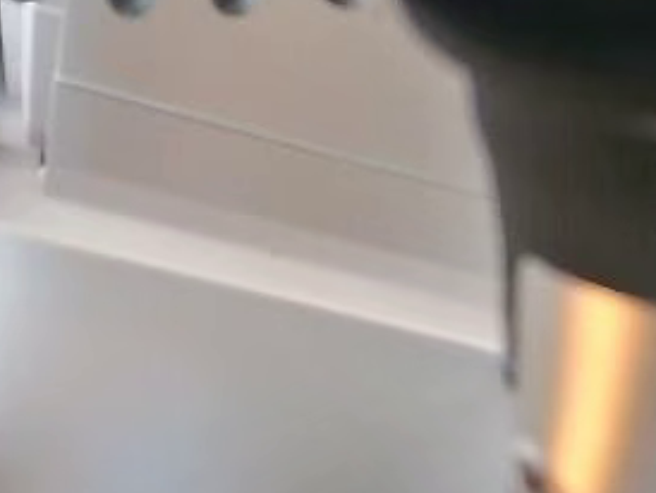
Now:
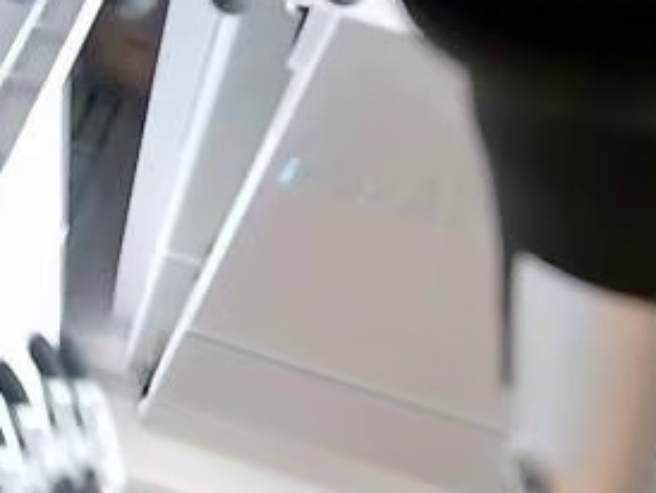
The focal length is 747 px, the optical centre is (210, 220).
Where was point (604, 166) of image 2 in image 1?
on the gripper
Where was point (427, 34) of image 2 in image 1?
on the gripper
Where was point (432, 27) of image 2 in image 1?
on the gripper
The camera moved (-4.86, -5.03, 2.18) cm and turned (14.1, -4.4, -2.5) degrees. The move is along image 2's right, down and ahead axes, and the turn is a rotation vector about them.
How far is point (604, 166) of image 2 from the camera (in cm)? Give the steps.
Same point in image 1: it moves with the camera, so can't triangulate
Depth ~ 6.0 cm
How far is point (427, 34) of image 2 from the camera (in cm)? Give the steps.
Same point in image 1: it moves with the camera, so can't triangulate
Depth ~ 6.8 cm
